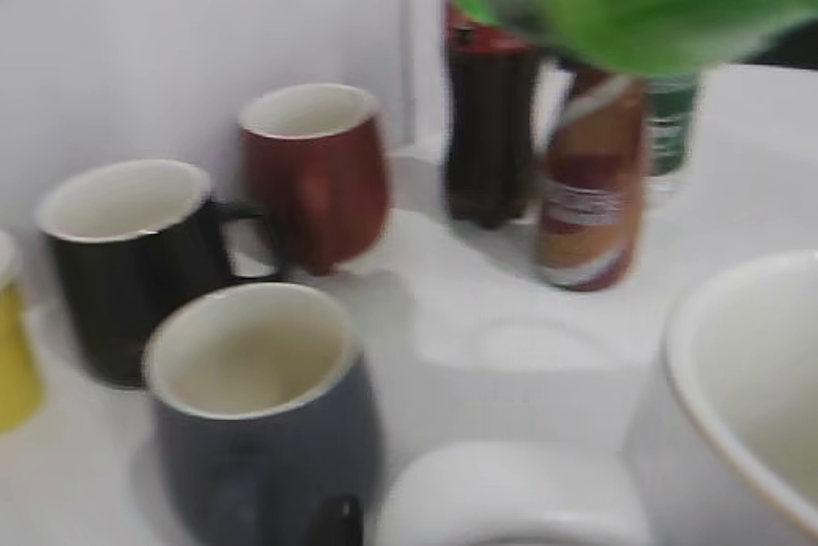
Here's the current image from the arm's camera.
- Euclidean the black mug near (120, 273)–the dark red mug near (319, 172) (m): 0.128
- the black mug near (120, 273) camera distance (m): 0.362
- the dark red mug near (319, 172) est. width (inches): 3.4
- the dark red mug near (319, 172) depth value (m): 0.430
